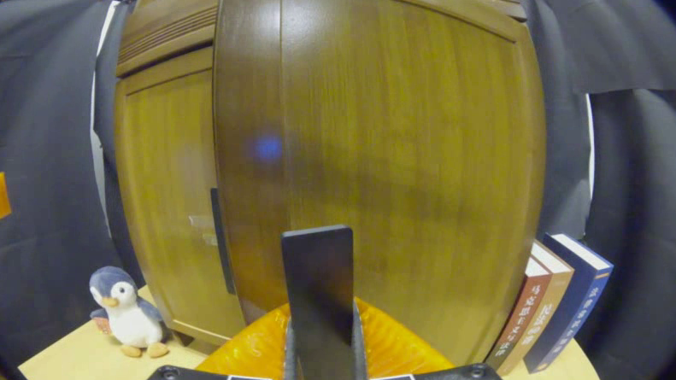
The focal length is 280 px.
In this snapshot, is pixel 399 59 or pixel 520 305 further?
pixel 520 305

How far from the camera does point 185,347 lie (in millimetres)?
449

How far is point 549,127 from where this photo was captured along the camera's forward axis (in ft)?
2.447

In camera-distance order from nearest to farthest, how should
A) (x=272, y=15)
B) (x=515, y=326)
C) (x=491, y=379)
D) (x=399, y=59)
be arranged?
(x=491, y=379) → (x=272, y=15) → (x=399, y=59) → (x=515, y=326)

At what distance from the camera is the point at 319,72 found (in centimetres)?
15.0

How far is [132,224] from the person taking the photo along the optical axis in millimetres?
336

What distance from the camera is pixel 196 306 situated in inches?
14.54

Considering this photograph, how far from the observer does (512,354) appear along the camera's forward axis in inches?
12.30

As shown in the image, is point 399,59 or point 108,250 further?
point 108,250

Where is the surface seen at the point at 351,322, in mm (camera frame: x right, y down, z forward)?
(8, 75, 122)

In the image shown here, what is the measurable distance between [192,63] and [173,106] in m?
0.064

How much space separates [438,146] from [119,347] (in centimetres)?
74.5

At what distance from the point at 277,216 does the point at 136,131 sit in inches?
11.93

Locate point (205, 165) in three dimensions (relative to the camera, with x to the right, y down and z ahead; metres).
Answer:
(-0.152, -0.033, 0.288)

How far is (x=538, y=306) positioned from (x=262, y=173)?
16.11 inches

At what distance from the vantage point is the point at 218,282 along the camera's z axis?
337 mm

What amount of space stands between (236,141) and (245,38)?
2.74 inches

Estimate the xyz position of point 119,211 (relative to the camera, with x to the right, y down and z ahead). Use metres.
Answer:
(-0.813, 0.084, 0.779)

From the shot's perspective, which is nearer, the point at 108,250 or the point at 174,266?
the point at 174,266

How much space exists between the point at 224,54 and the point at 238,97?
1.23 inches

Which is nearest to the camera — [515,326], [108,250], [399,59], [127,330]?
[399,59]

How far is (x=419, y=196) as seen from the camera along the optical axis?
18.0cm

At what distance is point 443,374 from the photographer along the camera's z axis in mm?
62
